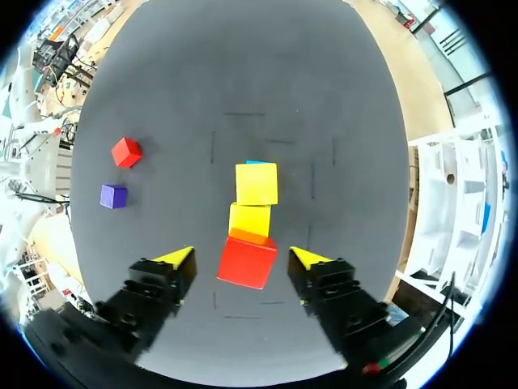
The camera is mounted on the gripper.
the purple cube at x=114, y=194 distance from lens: 7 inches
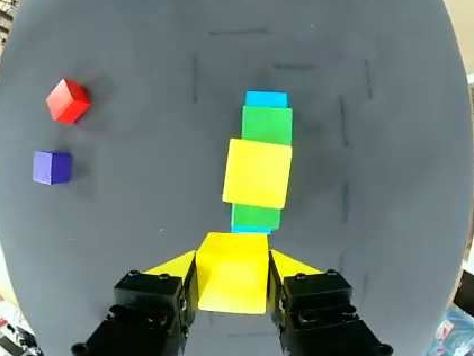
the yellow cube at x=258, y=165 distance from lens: 4 inches
